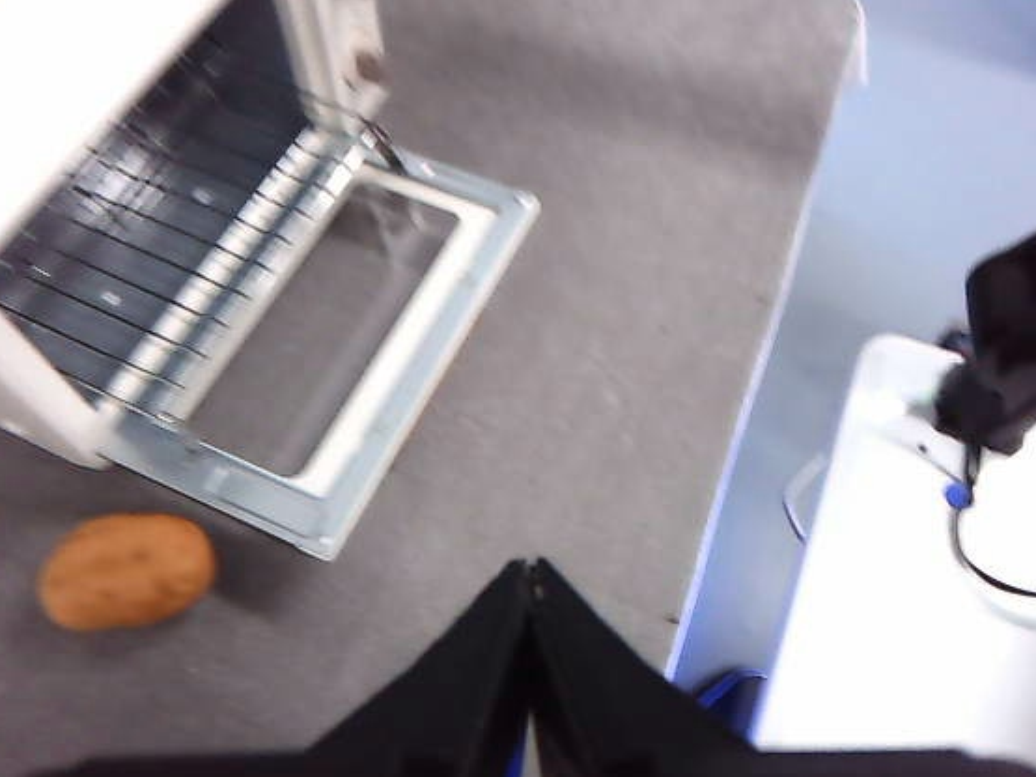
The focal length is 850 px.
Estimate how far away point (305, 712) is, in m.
0.49
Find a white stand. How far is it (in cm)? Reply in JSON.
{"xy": [924, 585], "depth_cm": 52.5}
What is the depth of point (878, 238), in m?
1.66
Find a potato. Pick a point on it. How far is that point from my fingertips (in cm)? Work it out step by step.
Where the fingertips would meet: at (533, 620), depth: about 12.3 cm
Potato: at (127, 568), depth: about 47.5 cm
Ahead = object depth - fingertip depth = 47.5 - 12.3 = 35.2 cm
Right of the fingertips: about -22.4 cm
Down from the fingertips: about 5.5 cm
Total distance = sqrt(ahead^2 + right^2 + down^2) = sqrt(35.2^2 + (-22.4)^2 + 5.5^2) = 42.1 cm
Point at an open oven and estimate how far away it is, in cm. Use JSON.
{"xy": [28, 62], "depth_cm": 42.6}
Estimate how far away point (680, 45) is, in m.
0.74
